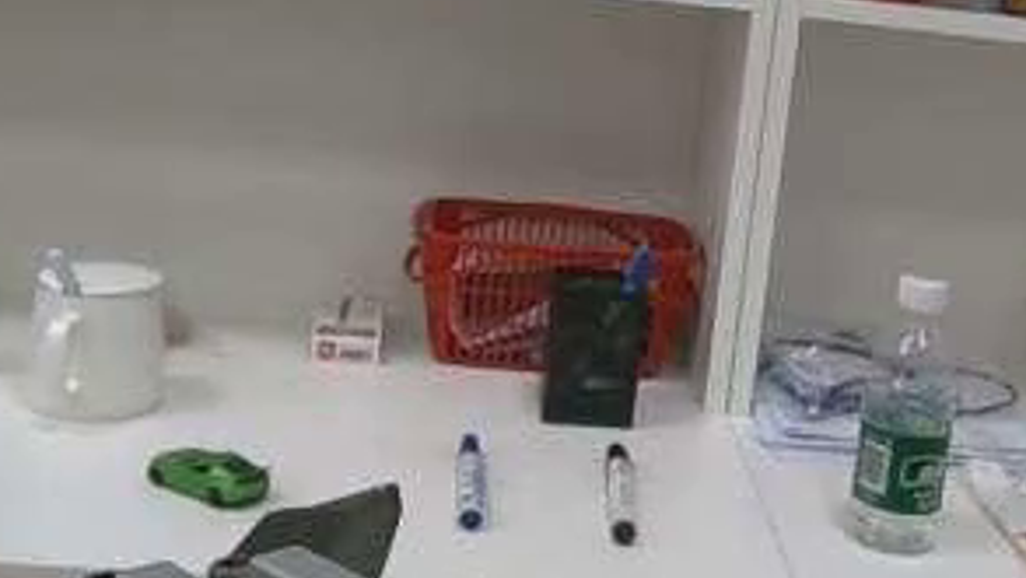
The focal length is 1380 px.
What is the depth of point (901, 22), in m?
1.082
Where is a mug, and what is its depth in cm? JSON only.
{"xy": [96, 320], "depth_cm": 94.2}
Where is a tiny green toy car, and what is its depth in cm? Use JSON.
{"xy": [222, 478], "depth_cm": 84.4}
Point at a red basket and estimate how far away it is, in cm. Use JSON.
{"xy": [484, 257], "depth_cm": 113.7}
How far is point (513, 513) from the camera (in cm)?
88.8
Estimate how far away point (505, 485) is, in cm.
93.3
